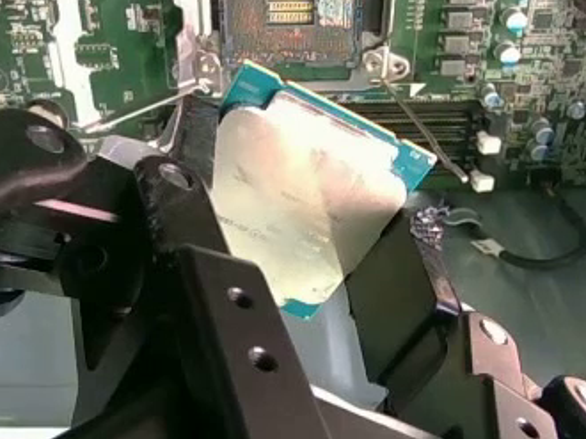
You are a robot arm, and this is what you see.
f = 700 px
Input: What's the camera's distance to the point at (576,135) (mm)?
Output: 332 millimeters
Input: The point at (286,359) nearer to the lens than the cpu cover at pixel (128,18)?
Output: Yes
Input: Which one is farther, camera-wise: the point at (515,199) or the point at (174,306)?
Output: The point at (515,199)
